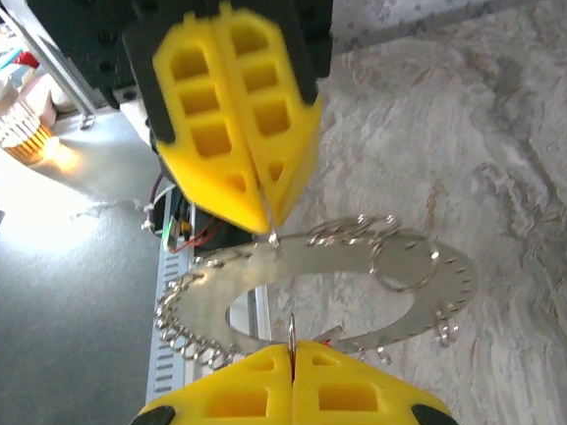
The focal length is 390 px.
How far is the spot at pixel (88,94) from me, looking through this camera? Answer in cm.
69.5 centimetres
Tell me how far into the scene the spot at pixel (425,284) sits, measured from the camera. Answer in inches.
5.2 inches
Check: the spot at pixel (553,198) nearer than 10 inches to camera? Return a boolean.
false
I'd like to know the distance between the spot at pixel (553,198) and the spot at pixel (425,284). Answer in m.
0.357 metres
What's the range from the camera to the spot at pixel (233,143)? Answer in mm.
112 millimetres
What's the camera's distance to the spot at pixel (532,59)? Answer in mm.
530 millimetres
